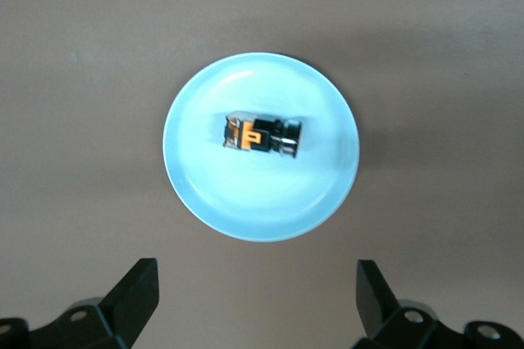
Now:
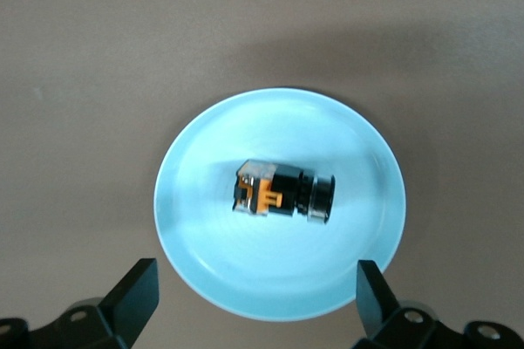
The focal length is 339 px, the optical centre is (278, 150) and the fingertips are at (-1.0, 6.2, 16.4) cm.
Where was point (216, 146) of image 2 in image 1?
[212, 99]
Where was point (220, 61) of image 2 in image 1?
[215, 32]
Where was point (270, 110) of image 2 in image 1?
[255, 71]
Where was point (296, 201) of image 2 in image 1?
[270, 138]
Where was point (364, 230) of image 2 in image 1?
[327, 169]
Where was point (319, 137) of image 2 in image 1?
[293, 94]
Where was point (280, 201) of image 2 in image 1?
[260, 139]
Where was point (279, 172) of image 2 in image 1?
[260, 118]
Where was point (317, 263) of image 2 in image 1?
[290, 195]
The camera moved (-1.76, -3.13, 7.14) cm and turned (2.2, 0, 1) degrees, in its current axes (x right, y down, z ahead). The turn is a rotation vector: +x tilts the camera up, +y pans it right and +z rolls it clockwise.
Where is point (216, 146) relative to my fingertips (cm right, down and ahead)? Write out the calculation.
Same point in image 1: (212, 99)
Lens distortion: small
Without the rotation = (212, 99) rotated by (-2.2, 0, -1) degrees = (212, 113)
Disparity in y = 113 − 146 = -33 px
Pixels from centre = 113 − 150 = -37 px
Depth = (focal length × move down − pixels from centre × move ahead) ÷ disparity = (339 × (-3.13) − (-37) × 7.14) ÷ (-33) = (-1061.07 − (-264.18)) ÷ (-33) = -796.89 ÷ (-33) = 24.1 cm
Right of the camera = (x − centre x) × depth ÷ focal length = (216 − 278) × 24.1 ÷ 339 = -4.4 cm
Down from the camera = (y − centre y) × depth ÷ focal length = (146 − 150) × 24.1 ÷ 339 = -0.3 cm
Offset = (right, down, depth) − fingertips = (-4.4, -0.3, 24.1) − (-1.0, 6.2, 16.4) = (-3.4, -6.5, 7.7) cm
Between the fingers? no
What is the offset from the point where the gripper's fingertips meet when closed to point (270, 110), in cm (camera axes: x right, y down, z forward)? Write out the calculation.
Same point in image 1: (255, 71)
Lens distortion: small
Without the rotation = (255, 71) rotated by (-2.2, 0, -1) degrees = (254, 85)
Disparity in y = 85 − 110 = -25 px
Pixels from centre = 85 − 150 = -65 px
Depth = (focal length × move down − pixels from centre × move ahead) ÷ disparity = (339 × (-3.13) − (-65) × 7.14) ÷ (-25) = (-1061.07 − (-464.1)) ÷ (-25) = -596.97 ÷ (-25) = 23.9 cm
Right of the camera = (x − centre x) × depth ÷ focal length = (270 − 278) × 23.9 ÷ 339 = -0.6 cm
Down from the camera = (y − centre y) × depth ÷ focal length = (110 − 150) × 23.9 ÷ 339 = -2.8 cm
Offset = (right, down, depth) − fingertips = (-0.6, -2.8, 23.9) − (-1.0, 6.2, 16.4) = (0.4, -9.0, 7.5) cm
Between the fingers? no
